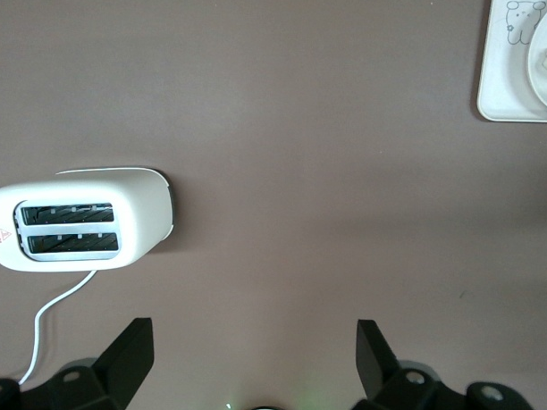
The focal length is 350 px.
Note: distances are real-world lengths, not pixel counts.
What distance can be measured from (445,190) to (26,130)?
74.8cm

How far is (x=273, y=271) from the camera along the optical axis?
0.650 m

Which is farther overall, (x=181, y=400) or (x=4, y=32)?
(x=181, y=400)

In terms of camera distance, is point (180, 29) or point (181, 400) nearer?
point (180, 29)

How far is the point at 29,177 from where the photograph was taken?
24.66 inches

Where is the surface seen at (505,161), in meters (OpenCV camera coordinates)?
(0.404, -0.076, 0.596)

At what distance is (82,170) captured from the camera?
24.17 inches

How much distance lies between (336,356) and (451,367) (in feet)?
0.763

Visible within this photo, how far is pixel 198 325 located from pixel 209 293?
7.3 centimetres

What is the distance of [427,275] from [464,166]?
20.9 centimetres

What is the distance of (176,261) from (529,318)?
0.685 metres

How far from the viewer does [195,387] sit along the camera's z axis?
0.706 m

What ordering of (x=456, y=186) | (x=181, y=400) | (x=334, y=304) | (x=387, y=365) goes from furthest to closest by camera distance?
(x=181, y=400)
(x=334, y=304)
(x=456, y=186)
(x=387, y=365)

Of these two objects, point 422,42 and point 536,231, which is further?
point 536,231

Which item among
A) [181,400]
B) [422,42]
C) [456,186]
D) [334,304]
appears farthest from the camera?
[181,400]

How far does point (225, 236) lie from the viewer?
25.13 inches

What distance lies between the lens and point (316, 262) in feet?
2.111

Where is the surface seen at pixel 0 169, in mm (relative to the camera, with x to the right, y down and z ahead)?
(-493, -64, 625)

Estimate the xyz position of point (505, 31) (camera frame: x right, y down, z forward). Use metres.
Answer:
(0.371, -0.278, 0.551)

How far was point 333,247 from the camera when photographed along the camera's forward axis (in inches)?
25.08

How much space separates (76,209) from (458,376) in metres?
0.765

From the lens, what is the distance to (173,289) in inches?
26.12

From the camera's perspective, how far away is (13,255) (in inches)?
19.32
